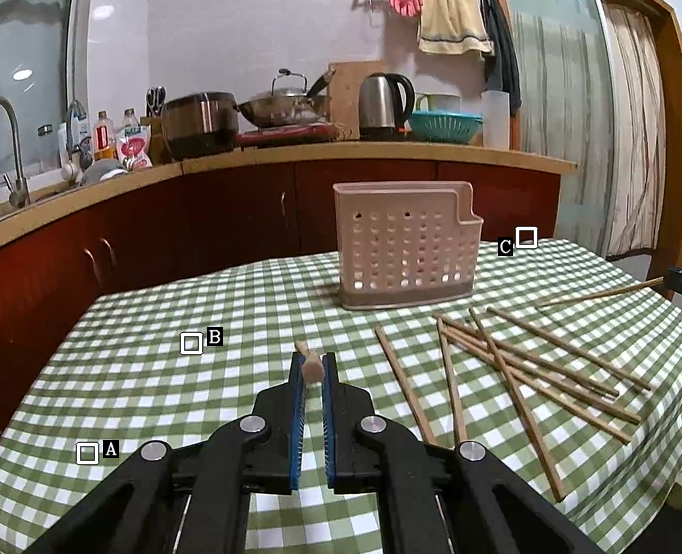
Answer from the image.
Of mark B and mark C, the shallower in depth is mark B.
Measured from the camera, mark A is 172mm away.
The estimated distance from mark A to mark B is 179mm.
